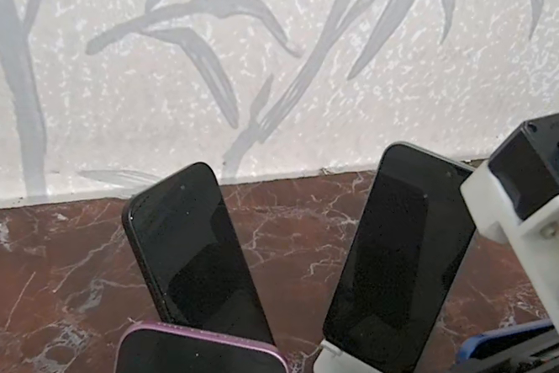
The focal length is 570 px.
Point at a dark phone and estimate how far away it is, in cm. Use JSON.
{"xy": [413, 234], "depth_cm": 37.3}
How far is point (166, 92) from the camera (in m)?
0.560
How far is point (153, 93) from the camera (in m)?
0.557
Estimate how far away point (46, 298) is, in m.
0.450
